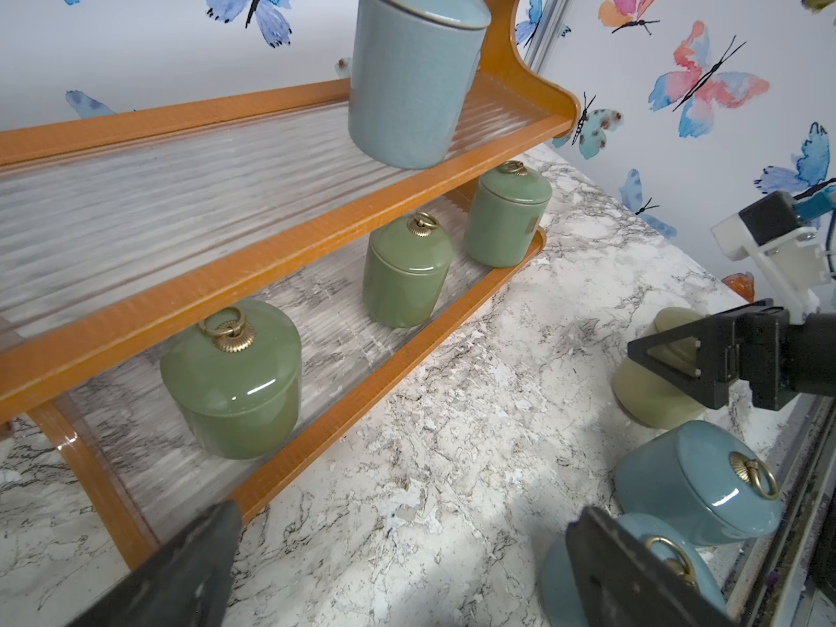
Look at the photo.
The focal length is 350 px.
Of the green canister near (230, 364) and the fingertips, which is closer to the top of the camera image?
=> The green canister near (230, 364).
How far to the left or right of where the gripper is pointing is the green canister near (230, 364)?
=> Left 9.0 cm.
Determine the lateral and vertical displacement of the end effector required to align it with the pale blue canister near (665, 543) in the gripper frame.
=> Right 15.1 cm, down 10.9 cm.
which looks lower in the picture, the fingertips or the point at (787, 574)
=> The point at (787, 574).
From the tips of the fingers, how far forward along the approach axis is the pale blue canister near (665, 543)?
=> 6.2 cm.
